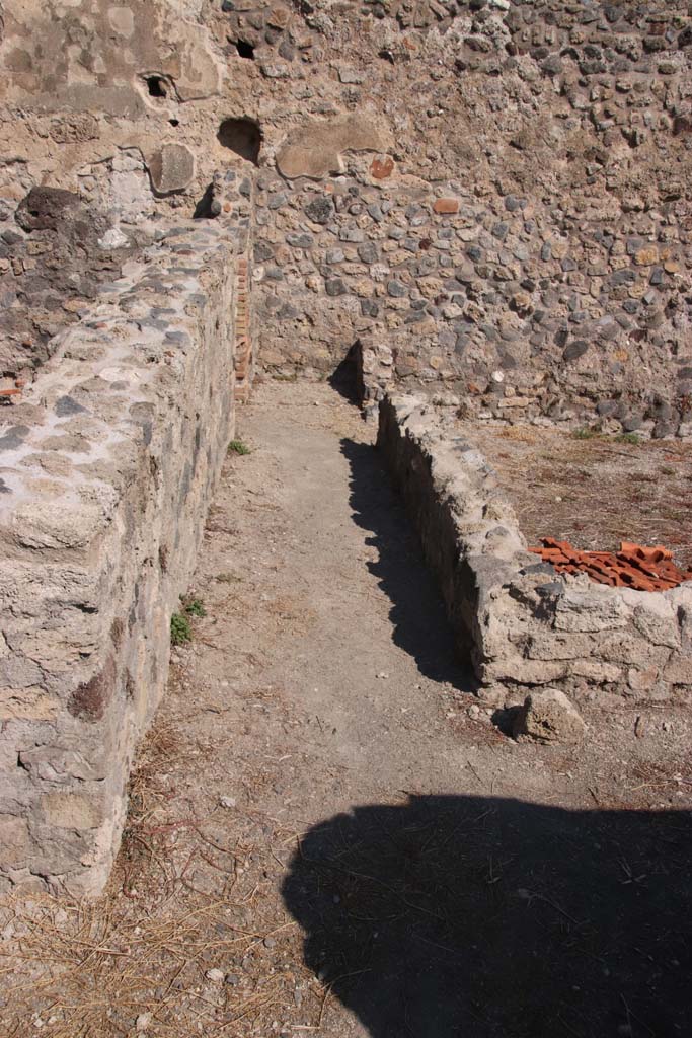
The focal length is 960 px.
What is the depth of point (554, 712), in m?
3.88
